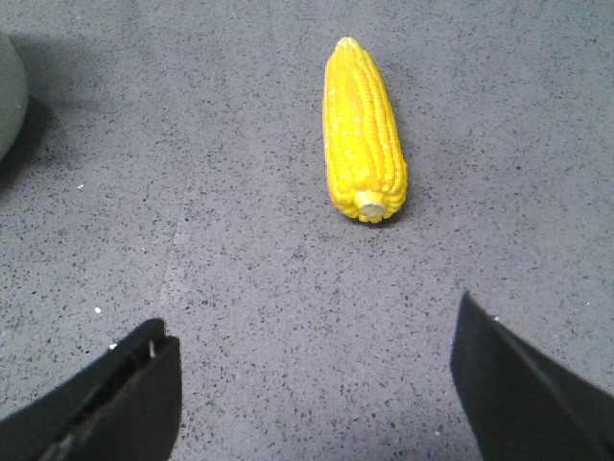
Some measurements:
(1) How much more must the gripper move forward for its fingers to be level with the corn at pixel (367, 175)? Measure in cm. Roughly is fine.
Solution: 18 cm.
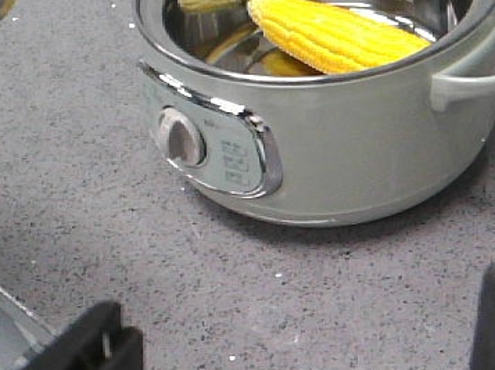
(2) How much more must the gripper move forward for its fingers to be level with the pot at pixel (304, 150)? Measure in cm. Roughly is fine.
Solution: 26 cm.
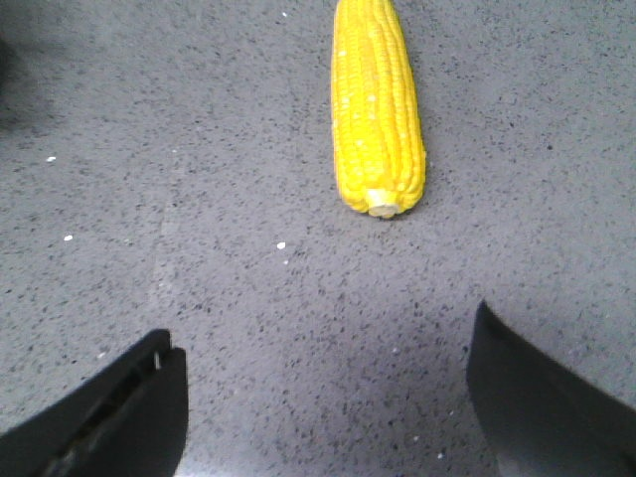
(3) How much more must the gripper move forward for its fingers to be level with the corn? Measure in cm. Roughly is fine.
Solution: 16 cm.
